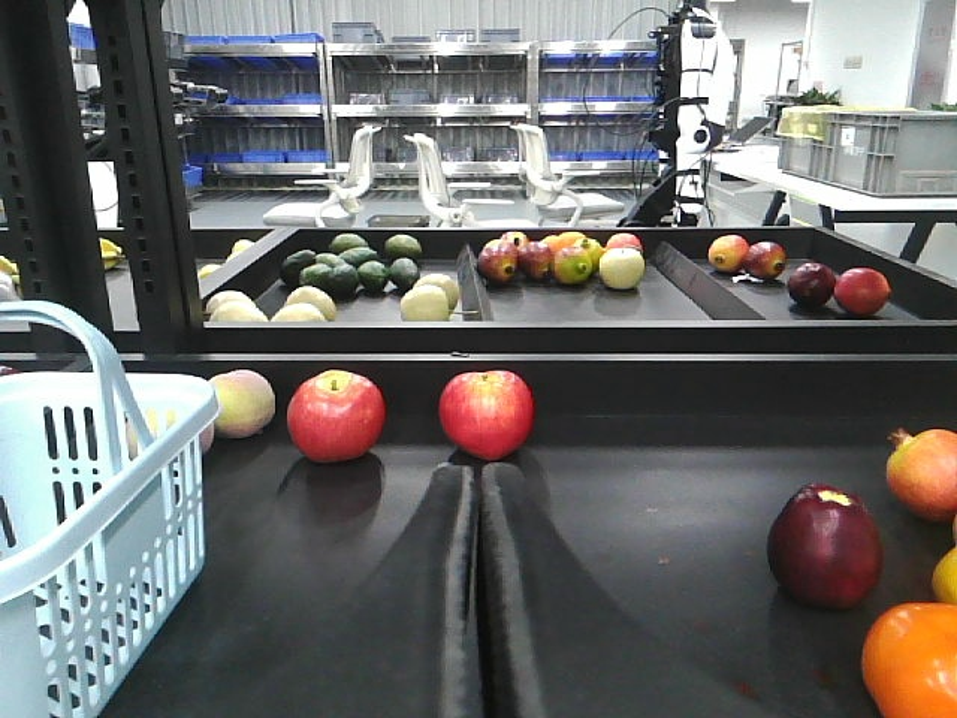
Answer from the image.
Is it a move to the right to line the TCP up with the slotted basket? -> no
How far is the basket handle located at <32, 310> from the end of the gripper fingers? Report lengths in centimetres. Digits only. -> 39
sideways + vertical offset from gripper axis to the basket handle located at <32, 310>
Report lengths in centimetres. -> left by 24, then down by 6
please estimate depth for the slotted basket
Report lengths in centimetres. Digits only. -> 41
